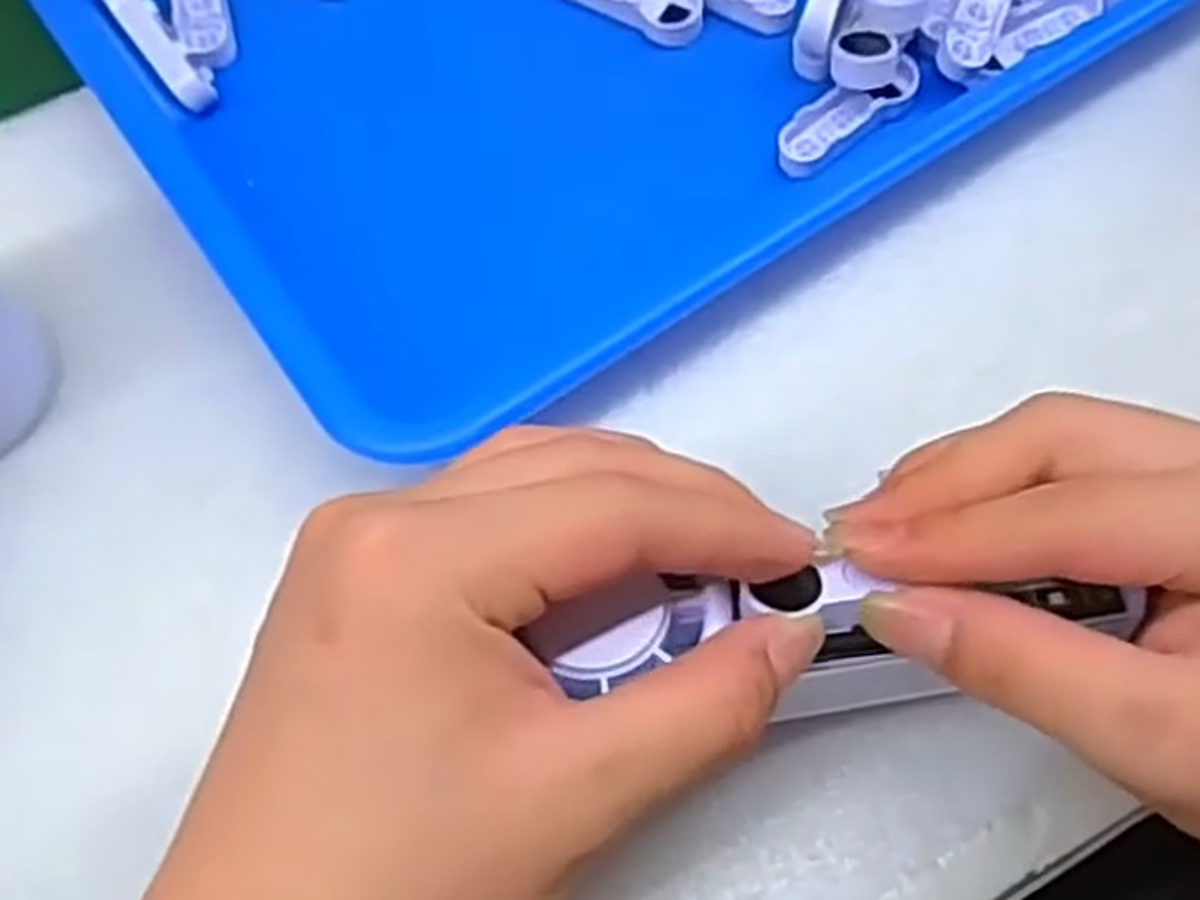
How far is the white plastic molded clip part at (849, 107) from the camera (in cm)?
37.0
